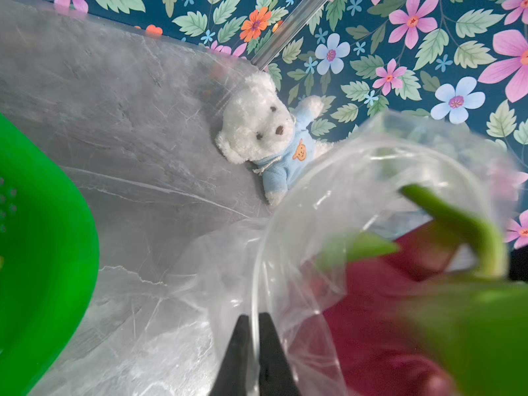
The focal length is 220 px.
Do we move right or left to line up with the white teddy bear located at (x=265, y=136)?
right
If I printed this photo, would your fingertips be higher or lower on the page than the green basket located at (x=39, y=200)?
lower
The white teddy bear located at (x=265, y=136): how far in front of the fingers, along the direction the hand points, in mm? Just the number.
301
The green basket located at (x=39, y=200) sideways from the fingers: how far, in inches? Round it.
5 to the left
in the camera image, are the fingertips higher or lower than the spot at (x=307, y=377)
higher
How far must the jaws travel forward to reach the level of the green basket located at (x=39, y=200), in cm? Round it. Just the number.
4
